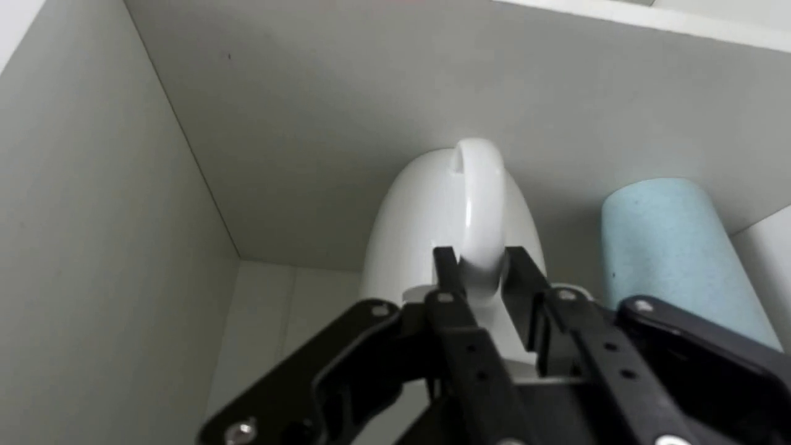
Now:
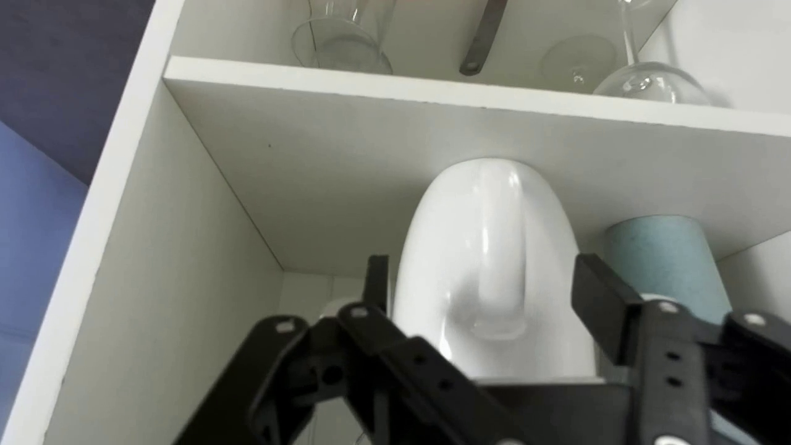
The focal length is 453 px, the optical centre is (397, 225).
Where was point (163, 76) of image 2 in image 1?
out of view
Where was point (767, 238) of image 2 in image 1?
[771, 212]
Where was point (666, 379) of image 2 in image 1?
on the gripper
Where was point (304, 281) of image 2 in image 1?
[263, 270]
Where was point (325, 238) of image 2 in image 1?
[290, 208]
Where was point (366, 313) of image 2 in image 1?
on the gripper
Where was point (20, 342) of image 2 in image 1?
out of view
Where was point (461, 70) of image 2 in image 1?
hidden
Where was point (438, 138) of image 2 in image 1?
[432, 50]
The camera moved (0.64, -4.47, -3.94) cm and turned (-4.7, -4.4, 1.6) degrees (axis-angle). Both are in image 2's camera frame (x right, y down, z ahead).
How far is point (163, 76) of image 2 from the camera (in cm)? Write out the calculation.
In image 1: out of view, so can't triangulate
Depth ≈ 18.4 cm
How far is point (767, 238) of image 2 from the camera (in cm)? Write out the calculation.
In image 1: (771, 212)
Lens distortion: small
With the camera's turn undone = (771, 212) rotated by (4.7, 4.4, -1.6) degrees = (835, 161)
Shift in y = 161 − 238 = -77 px
Pixels from centre = 161 − 225 = -64 px
Depth = (focal length × move down − pixels from centre × move ahead) ÷ shift = (453 × (-4.47) − (-64) × (-3.94)) ÷ (-77) = (-2024.91 − 252.16) ÷ (-77) = -2277.07 ÷ (-77) = 29.6 cm
